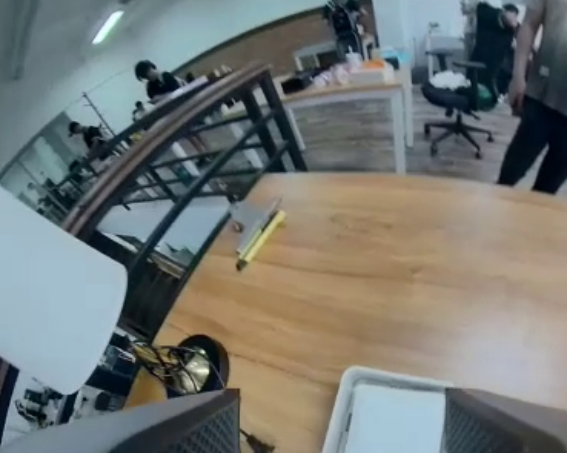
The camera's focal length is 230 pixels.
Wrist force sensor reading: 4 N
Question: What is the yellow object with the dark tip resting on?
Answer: It is resting on the wooden tabletop.

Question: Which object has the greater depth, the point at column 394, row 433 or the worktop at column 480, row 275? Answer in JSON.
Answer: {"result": "worktop"}

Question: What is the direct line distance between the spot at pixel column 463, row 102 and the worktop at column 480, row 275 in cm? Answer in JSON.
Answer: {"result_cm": 186.5}

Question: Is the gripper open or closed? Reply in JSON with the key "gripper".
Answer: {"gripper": "open"}

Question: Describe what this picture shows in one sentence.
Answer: A wrist or gripper camera looks over a wooden table holding a white tray, a yellow object and some cables, with a dark railing, more tables and several people in the room behind.

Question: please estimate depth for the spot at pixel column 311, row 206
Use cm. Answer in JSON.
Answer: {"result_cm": 53.7}

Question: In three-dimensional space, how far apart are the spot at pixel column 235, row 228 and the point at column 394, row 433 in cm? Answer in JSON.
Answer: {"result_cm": 52.3}

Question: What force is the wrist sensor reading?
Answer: The wrist force sensor reads 4 N.

